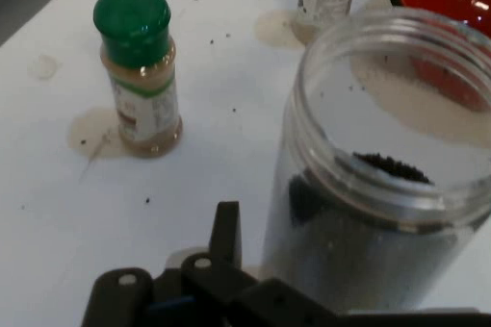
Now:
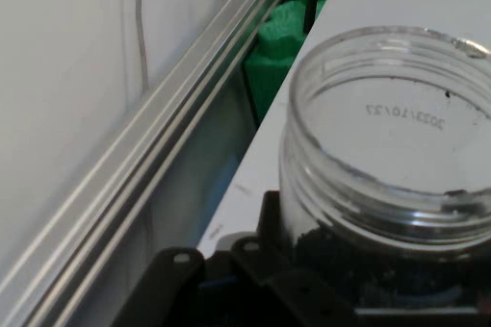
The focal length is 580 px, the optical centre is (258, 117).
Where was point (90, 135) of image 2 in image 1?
out of view
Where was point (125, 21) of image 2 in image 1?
out of view
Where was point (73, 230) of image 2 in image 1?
out of view
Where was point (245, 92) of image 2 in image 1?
out of view
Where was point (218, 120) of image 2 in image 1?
out of view
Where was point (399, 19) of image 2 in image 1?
out of view
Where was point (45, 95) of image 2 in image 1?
out of view
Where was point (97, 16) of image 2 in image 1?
out of view
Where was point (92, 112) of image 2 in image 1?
out of view
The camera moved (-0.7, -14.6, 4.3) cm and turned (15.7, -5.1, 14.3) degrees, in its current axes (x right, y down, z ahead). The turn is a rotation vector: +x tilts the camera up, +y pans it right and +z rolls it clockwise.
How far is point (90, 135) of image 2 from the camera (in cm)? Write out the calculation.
Match in image 1: out of view, so can't triangulate
Depth by eye ~ 71.2 cm
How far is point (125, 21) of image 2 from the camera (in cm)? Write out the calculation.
Match in image 1: out of view, so can't triangulate
Depth by eye ~ 76.8 cm
